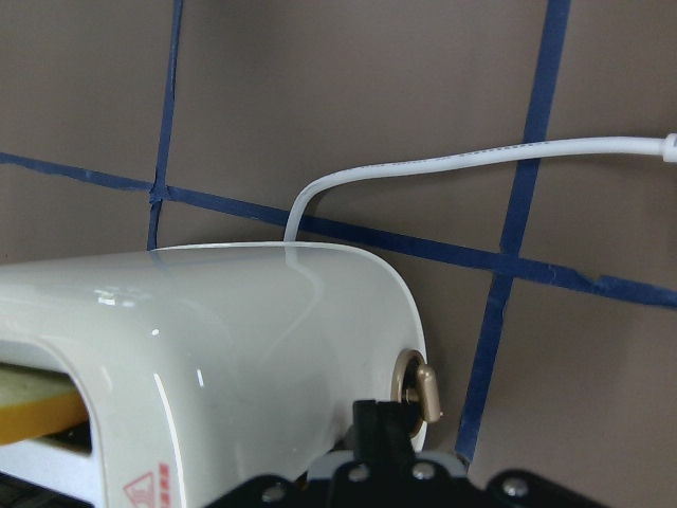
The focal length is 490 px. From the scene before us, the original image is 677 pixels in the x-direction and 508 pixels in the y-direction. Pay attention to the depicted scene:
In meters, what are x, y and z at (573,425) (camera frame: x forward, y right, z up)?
(0.230, 0.108, -0.083)

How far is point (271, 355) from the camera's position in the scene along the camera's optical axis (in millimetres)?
155

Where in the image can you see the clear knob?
(420, 385)

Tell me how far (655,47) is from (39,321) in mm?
252

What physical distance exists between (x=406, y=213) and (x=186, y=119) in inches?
6.65

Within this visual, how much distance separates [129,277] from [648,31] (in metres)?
0.23

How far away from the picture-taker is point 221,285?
163 mm

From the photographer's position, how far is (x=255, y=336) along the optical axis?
6.07 inches

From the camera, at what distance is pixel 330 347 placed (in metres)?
0.18

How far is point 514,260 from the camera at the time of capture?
23.7 cm

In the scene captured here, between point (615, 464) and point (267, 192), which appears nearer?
point (615, 464)

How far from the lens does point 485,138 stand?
0.24 m

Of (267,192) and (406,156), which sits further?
(267,192)

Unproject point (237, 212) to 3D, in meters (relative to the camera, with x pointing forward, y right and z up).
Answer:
(0.313, -0.069, 0.025)

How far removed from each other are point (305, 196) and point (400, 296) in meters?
0.09

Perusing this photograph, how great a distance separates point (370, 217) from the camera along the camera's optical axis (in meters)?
0.27

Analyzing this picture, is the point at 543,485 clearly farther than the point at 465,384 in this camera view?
No

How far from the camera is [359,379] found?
18.5cm
